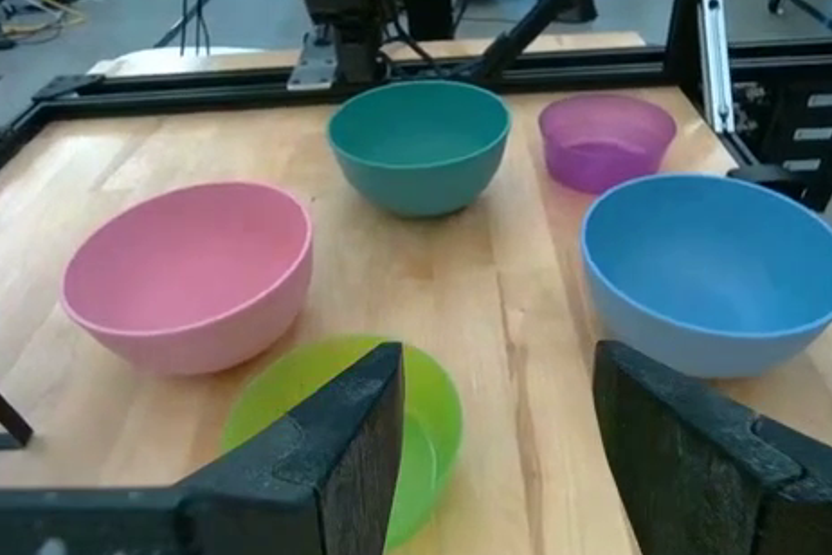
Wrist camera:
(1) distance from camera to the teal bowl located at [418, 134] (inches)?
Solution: About 20.8 inches
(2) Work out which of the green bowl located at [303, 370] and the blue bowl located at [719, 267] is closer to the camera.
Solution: The green bowl
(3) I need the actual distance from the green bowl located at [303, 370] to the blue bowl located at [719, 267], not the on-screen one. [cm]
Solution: About 27.6 centimeters
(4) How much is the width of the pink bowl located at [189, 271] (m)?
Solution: About 0.144 meters
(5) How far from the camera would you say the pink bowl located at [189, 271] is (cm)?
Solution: About 40.8 centimeters
